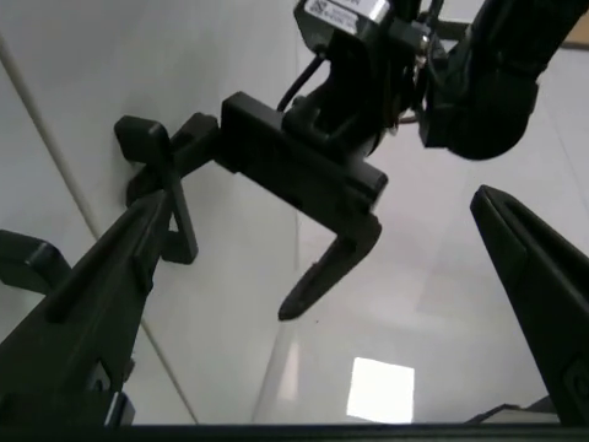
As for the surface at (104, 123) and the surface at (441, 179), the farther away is the surface at (441, 179).
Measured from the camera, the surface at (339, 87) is 23.7 cm away.
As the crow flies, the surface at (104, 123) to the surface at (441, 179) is 107.1 cm.
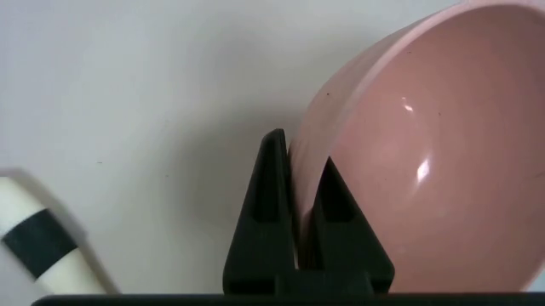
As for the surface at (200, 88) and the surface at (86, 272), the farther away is the surface at (200, 88).
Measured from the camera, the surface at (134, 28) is 19.1 cm away.
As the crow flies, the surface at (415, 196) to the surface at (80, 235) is 20.0 cm.
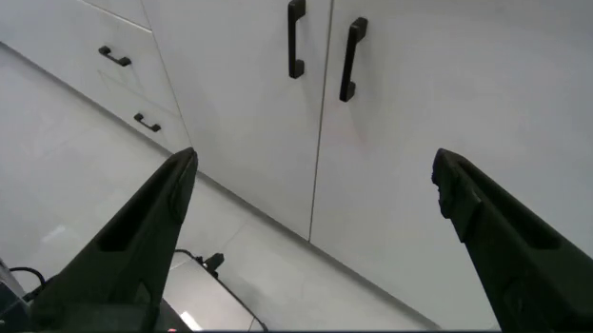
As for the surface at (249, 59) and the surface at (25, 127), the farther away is the surface at (25, 127).
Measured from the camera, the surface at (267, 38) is 44.0 cm away.
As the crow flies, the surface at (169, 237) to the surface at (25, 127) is 150.2 cm.
